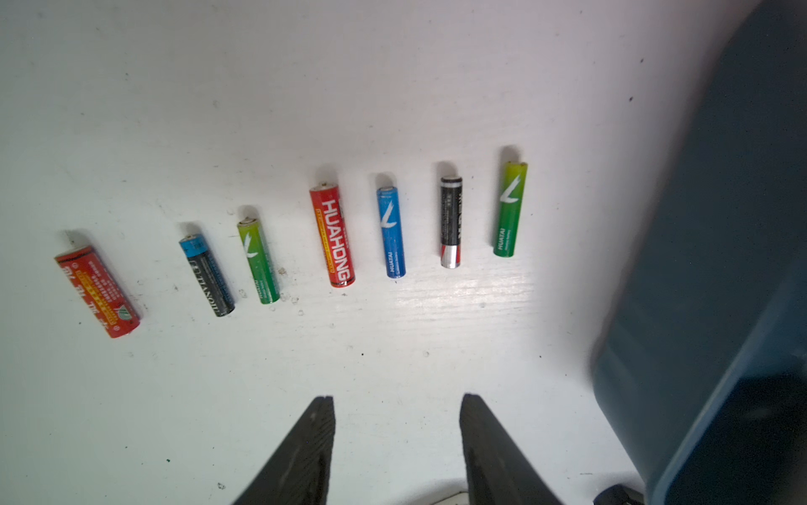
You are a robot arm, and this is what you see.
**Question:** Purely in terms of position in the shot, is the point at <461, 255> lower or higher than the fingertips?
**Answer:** Higher.

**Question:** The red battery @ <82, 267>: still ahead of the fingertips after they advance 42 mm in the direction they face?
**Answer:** Yes.

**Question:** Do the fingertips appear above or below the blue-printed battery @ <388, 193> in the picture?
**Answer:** Below.

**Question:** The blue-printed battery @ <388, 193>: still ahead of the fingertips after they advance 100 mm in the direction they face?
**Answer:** No.

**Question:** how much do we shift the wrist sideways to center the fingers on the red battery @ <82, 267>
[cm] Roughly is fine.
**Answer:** 16 cm to the left.

